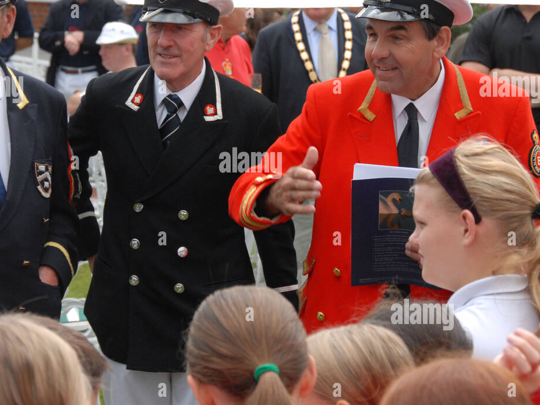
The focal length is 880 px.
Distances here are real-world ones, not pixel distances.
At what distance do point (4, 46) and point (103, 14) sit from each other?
953 millimetres

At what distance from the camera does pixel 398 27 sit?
3.11 m

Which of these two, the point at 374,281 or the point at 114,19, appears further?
the point at 114,19

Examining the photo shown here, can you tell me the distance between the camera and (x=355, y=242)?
3.09 m

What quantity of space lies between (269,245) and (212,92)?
2.10 ft

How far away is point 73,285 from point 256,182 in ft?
13.5

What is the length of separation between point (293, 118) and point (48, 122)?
284cm

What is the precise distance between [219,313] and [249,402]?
9.2 inches

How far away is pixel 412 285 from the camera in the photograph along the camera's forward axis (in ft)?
10.2

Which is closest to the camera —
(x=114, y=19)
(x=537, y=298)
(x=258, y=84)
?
(x=537, y=298)

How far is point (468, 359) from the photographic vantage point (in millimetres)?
1837

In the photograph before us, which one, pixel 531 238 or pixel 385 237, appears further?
pixel 385 237

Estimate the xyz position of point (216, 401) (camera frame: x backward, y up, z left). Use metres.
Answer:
(-2.00, -0.45, 0.12)

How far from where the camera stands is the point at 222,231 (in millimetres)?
3405

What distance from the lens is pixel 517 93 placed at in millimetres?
3168

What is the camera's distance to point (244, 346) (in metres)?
1.97

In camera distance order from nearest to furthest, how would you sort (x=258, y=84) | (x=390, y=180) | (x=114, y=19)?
(x=390, y=180)
(x=258, y=84)
(x=114, y=19)

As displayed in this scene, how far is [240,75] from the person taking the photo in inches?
244

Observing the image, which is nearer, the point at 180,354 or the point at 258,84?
the point at 180,354

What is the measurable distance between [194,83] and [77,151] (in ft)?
1.79

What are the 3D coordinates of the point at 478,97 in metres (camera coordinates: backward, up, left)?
(-3.16, 0.37, -0.74)

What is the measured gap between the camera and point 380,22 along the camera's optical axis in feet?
10.3

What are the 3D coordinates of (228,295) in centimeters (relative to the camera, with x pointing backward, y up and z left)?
(-208, -22, 10)
